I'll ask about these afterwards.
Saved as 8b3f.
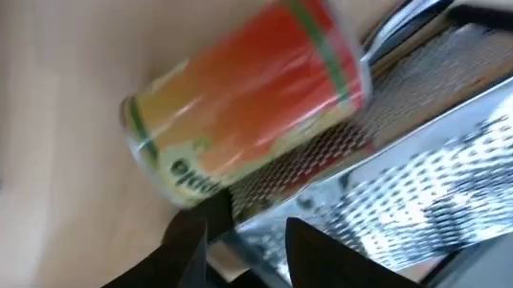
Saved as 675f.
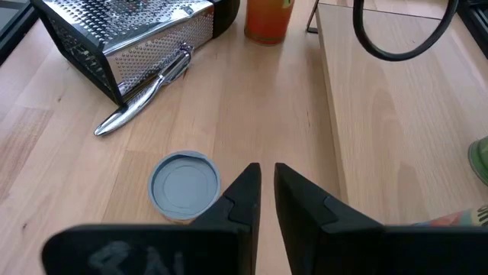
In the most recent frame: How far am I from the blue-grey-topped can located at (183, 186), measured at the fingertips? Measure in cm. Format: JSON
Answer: {"answer_cm": 13.9}
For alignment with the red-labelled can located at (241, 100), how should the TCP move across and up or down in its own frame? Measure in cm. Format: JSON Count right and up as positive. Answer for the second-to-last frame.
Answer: {"right_cm": 0.0, "up_cm": 4.1}
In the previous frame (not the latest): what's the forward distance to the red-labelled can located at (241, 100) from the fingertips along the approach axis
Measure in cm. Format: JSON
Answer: {"answer_cm": 2.8}
